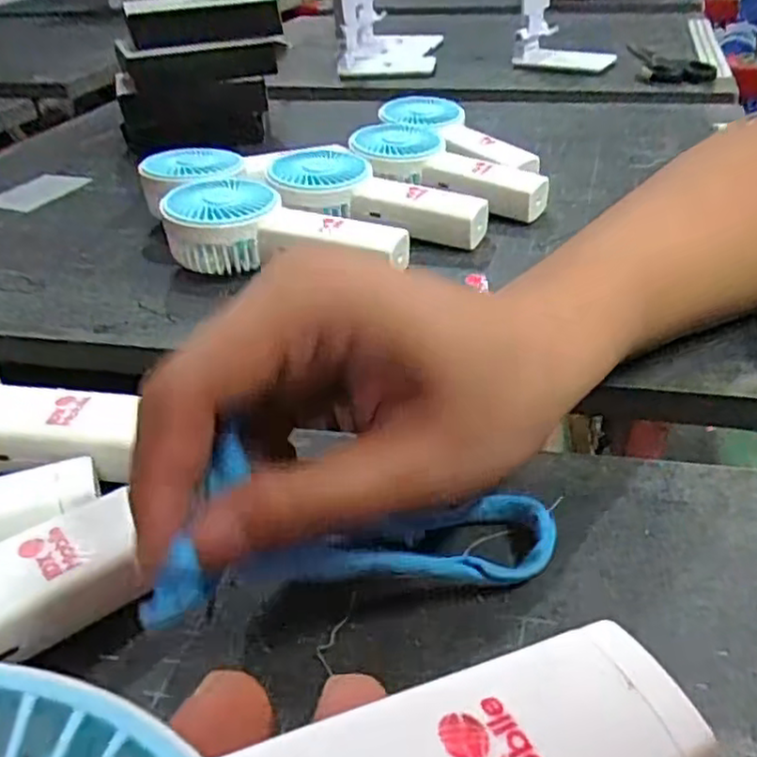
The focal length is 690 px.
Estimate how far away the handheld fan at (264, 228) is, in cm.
39.7
